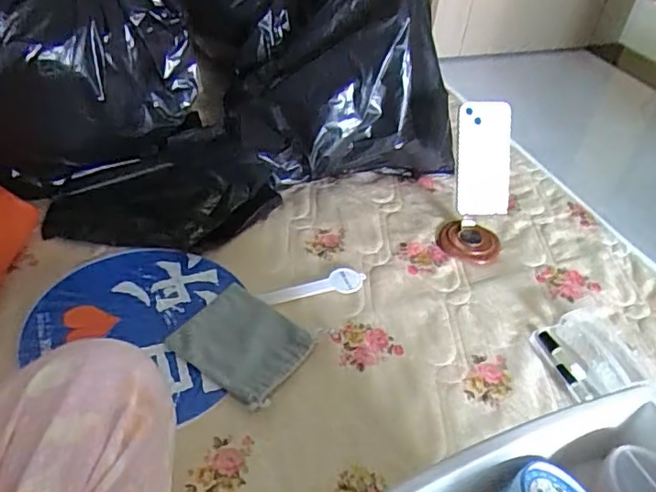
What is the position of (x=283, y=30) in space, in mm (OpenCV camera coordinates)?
(-75, -357, 951)

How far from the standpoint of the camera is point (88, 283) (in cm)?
72.2

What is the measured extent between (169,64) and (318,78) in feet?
0.711

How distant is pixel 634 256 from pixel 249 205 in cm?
56.1

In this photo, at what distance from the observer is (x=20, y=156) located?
31.38 inches

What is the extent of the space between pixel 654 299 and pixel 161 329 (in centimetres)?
63.9

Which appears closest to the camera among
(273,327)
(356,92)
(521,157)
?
(273,327)

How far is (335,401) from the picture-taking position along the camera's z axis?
612 mm

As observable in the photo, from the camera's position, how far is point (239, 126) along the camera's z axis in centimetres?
87.0

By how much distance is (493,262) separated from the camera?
0.798 m

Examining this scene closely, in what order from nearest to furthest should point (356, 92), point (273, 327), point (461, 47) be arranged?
point (273, 327) < point (356, 92) < point (461, 47)

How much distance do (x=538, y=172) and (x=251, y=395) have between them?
650mm

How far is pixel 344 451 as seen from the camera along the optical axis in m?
0.572

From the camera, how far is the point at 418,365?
2.133ft

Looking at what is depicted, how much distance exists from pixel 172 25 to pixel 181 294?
37.9 centimetres

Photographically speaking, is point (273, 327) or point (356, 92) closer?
point (273, 327)

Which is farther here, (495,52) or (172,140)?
(495,52)

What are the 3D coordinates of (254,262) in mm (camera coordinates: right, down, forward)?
(-98, 23, 767)

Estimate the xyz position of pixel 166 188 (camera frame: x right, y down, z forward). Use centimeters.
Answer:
(-24.2, -8.6, 85.9)

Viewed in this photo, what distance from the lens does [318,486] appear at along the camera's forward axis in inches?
21.20

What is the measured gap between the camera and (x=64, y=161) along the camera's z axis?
0.806m

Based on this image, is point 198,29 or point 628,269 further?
point 198,29

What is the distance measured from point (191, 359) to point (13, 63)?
43.4 cm
